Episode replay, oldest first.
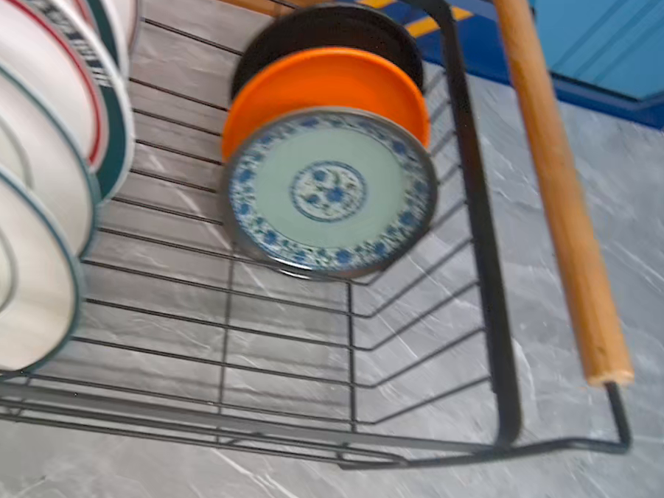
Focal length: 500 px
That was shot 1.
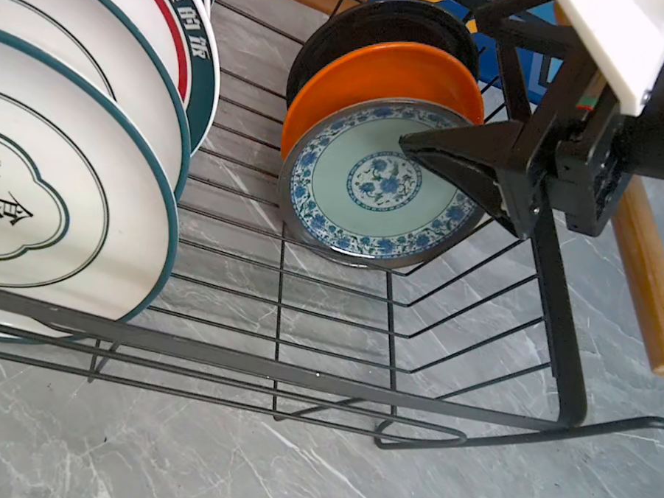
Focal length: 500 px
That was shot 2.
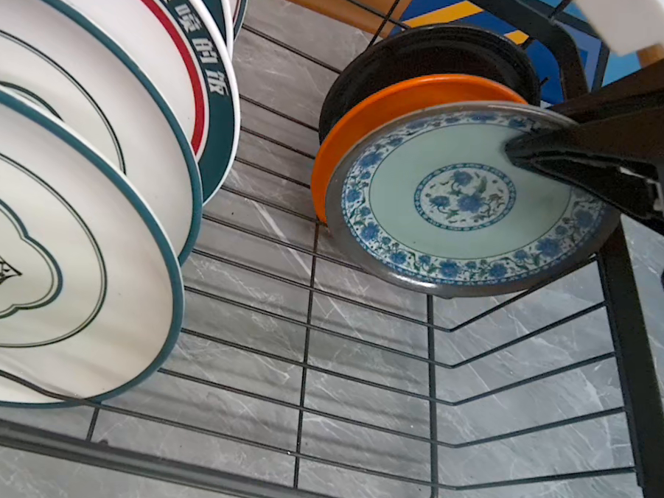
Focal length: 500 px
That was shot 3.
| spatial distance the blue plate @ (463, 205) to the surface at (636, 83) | 106 mm |
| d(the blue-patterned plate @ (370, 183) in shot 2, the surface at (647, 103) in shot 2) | 184 mm |
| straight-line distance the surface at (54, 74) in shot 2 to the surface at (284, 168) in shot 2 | 185 mm |
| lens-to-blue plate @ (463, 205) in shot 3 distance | 308 mm |
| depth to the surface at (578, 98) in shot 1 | 749 mm |
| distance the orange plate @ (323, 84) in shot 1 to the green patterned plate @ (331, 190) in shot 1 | 68 mm |
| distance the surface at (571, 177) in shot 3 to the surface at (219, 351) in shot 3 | 216 mm |
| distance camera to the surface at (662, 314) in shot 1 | 606 mm |
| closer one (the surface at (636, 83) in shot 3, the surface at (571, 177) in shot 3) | the surface at (636, 83) in shot 3 |
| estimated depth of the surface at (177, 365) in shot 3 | 297 mm |
